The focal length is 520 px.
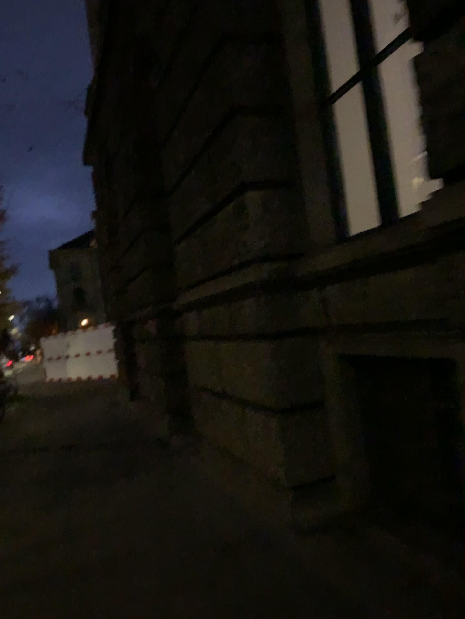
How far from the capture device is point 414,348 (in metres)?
2.66

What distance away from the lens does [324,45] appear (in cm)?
373

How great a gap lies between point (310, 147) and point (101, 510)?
3383mm

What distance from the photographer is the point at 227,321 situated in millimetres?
4020

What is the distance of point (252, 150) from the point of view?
11.3 ft

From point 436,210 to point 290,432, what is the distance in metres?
2.09

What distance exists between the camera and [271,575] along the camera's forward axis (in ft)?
9.32

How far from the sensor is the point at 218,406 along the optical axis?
4578 mm

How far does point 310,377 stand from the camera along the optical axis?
348 centimetres

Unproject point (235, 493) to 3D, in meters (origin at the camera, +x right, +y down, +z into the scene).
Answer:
(0.03, 1.57, 4.26)

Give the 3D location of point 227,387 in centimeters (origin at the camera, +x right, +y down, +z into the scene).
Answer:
(-3, 69, 425)

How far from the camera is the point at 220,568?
303cm

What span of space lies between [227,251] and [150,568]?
7.30ft

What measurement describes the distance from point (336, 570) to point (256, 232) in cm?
210

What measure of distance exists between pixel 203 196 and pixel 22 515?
3165 mm

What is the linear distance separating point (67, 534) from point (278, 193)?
2994mm

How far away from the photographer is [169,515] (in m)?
4.11

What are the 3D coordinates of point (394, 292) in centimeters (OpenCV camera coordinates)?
(82, -5, 260)
